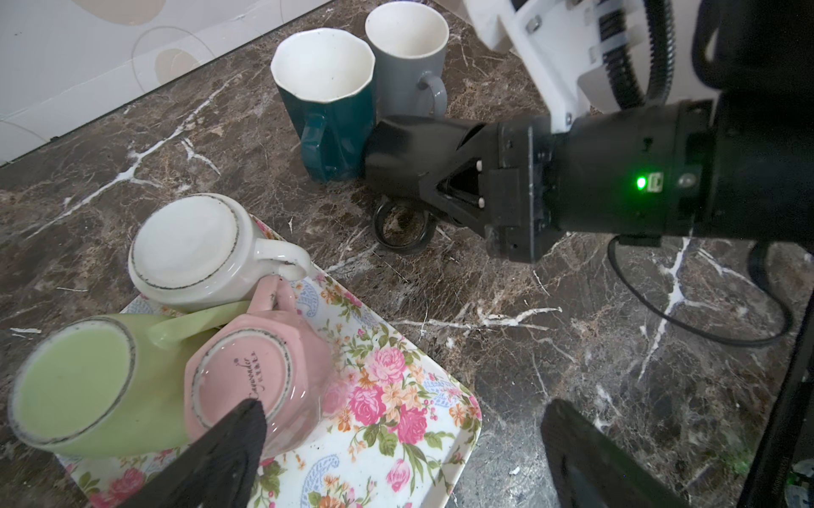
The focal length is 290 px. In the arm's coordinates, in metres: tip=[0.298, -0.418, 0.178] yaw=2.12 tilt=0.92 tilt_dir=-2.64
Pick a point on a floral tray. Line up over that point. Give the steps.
Floral tray: pixel (386, 452)
Spot straight below the gripper: (393, 406)
Gap right in the image ≈ -0.006 m
Gap up in the image ≈ -0.031 m
Image right, in the arm's axes = (cos(yaw), sin(yaw)) = (cos(2.12), sin(2.12)) = (-0.522, 0.853)
Image up, in the arm's axes = (-sin(yaw), cos(yaw)) = (-0.853, -0.522)
Move = gap right × image right + gap up × image up = -0.006 × (-0.522, 0.853) + (-0.031) × (-0.853, -0.522) = (0.030, 0.011) m
New position = tip + move = (0.298, -0.418) + (0.030, 0.011) = (0.328, -0.407) m
Distance to move = √(0.030² + 0.011²) = 0.032 m
Lined up already (within 0.02 m)? 0.032 ≥ 0.02, so no
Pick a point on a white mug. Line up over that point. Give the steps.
White mug: pixel (202, 256)
Spot straight below the gripper: (393, 406)
Gap right in the image ≈ -0.134 m
Gap up in the image ≈ 0.086 m
Image right, in the arm's axes = (cos(yaw), sin(yaw)) = (cos(2.12), sin(2.12)) = (-0.522, 0.853)
Image up, in the arm's axes = (-sin(yaw), cos(yaw)) = (-0.853, -0.522)
Move = gap right × image right + gap up × image up = -0.134 × (-0.522, 0.853) + 0.086 × (-0.853, -0.522) = (-0.003, -0.159) m
New position = tip + move = (0.298, -0.418) + (-0.003, -0.159) = (0.295, -0.577) m
Distance to move = √((-0.003)² + (-0.159)²) = 0.159 m
Lined up already (within 0.02 m)? 0.159 ≥ 0.02, so no
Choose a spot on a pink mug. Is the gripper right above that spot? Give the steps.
Pink mug: pixel (264, 360)
Spot straight below the gripper: (393, 406)
Gap right in the image ≈ -0.069 m
Gap up in the image ≈ 0.021 m
Image right, in the arm's axes = (cos(yaw), sin(yaw)) = (cos(2.12), sin(2.12)) = (-0.522, 0.853)
Image up, in the arm's axes = (-sin(yaw), cos(yaw)) = (-0.853, -0.522)
Move = gap right × image right + gap up × image up = -0.069 × (-0.522, 0.853) + 0.021 × (-0.853, -0.522) = (0.018, -0.070) m
New position = tip + move = (0.298, -0.418) + (0.018, -0.070) = (0.316, -0.488) m
Distance to move = √(0.018² + (-0.070)²) = 0.072 m
Lined up (within 0.02 m)? 0.072 ≥ 0.02, so no
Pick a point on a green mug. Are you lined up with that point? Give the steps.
Green mug: pixel (97, 394)
Spot straight below the gripper: (393, 406)
Gap right in the image ≈ -0.151 m
Gap up in the image ≈ 0.007 m
Image right, in the arm's axes = (cos(yaw), sin(yaw)) = (cos(2.12), sin(2.12)) = (-0.522, 0.853)
Image up, in the arm's axes = (-sin(yaw), cos(yaw)) = (-0.853, -0.522)
Move = gap right × image right + gap up × image up = -0.151 × (-0.522, 0.853) + 0.007 × (-0.853, -0.522) = (0.073, -0.132) m
New position = tip + move = (0.298, -0.418) + (0.073, -0.132) = (0.371, -0.550) m
Distance to move = √(0.073² + (-0.132)²) = 0.151 m
Lined up (within 0.02 m)? 0.151 ≥ 0.02, so no
